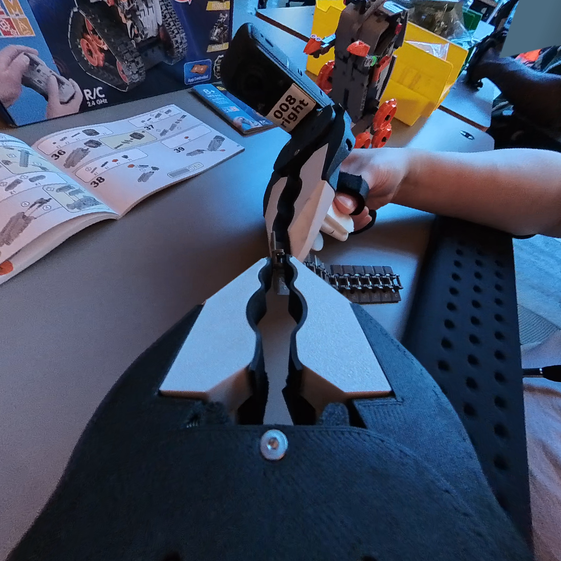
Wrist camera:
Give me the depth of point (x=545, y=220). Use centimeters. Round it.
28 cm or so.
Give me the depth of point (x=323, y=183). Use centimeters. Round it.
16 cm or so.
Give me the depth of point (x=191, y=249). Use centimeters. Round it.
21 cm or so.
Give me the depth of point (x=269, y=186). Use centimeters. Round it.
23 cm or so.
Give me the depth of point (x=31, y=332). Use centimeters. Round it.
15 cm or so.
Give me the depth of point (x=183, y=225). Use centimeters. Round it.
23 cm or so.
